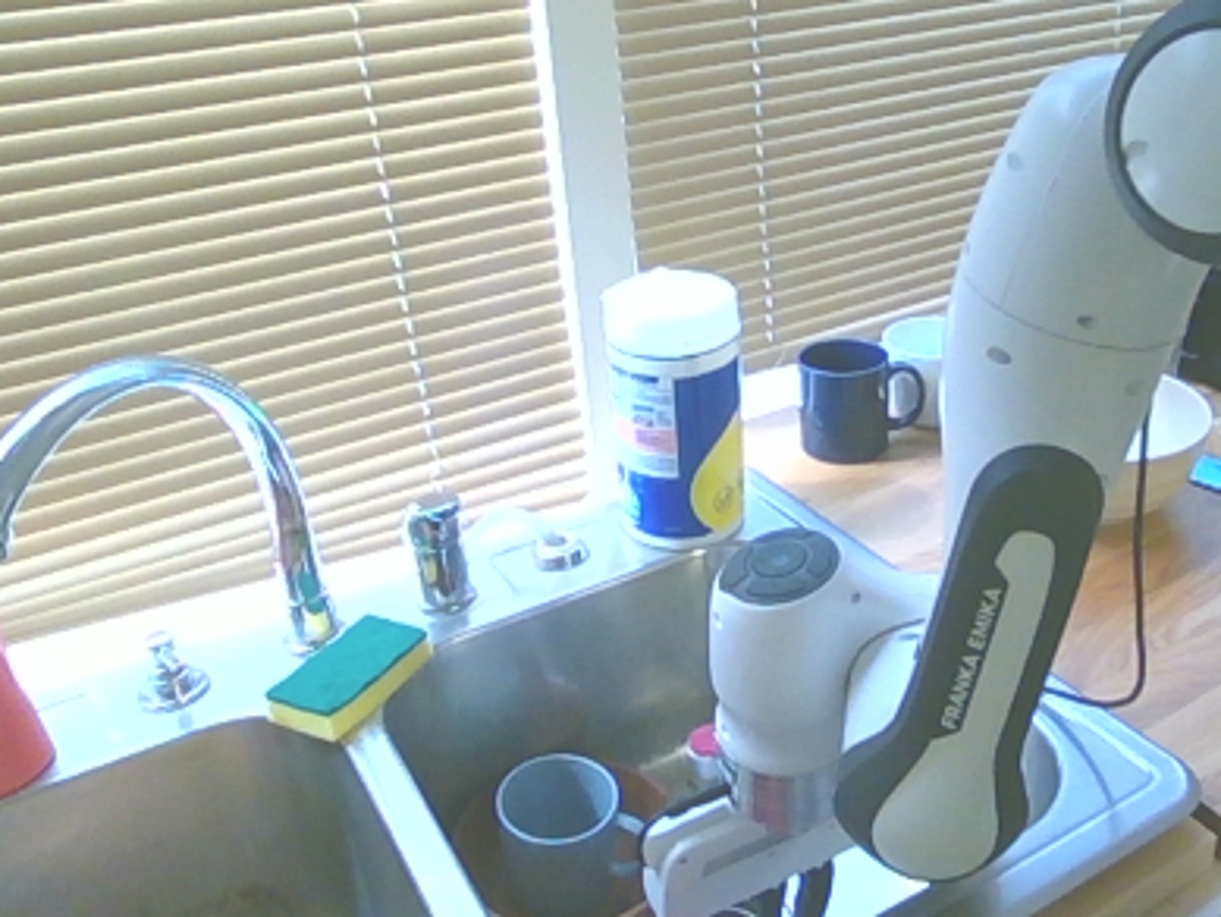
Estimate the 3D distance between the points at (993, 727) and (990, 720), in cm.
0.4
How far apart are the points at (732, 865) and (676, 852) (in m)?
0.048
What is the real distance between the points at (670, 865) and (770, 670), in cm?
15.5
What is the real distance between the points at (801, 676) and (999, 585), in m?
0.188
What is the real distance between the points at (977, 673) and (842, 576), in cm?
14.3
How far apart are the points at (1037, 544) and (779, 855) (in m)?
0.355
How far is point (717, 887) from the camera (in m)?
0.775
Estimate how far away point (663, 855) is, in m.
0.750
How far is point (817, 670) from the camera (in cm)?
69.1
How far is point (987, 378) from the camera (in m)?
0.530
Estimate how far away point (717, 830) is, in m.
0.756
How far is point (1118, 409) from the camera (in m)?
0.542
